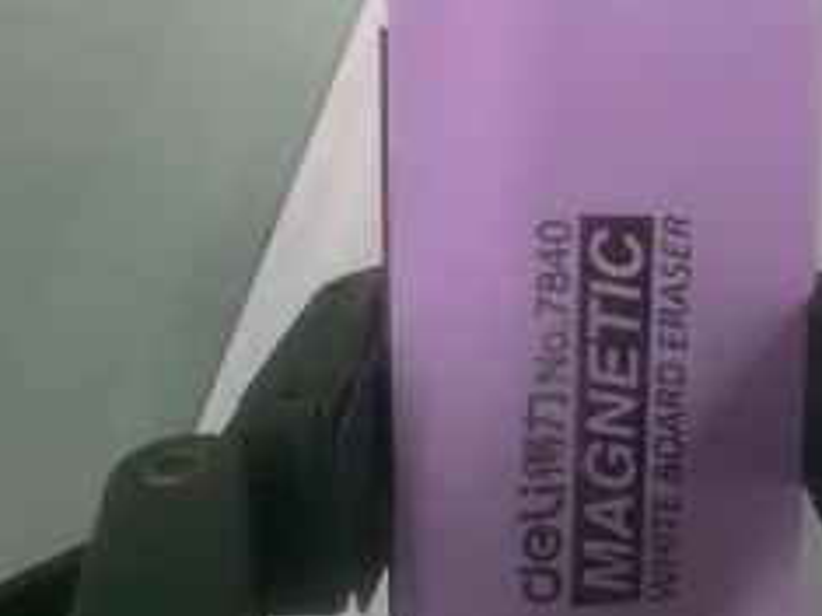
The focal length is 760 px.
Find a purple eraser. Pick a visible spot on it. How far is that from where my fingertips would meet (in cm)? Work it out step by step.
Where the fingertips would meet: at (579, 327), depth ≈ 11.4 cm
Purple eraser: at (603, 152), depth ≈ 7.8 cm
Ahead = object depth − fingertip depth = 7.8 − 11.4 = -3.6 cm
Right of the fingertips ≈ 0.0 cm
Down from the fingertips ≈ -2.0 cm
Distance = √(ahead² + right² + down²) = √((-3.6)² + 0.0² + (-2.0)²) = 4.1 cm
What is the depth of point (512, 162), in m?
0.078
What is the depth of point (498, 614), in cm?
7.4
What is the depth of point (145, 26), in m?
0.132
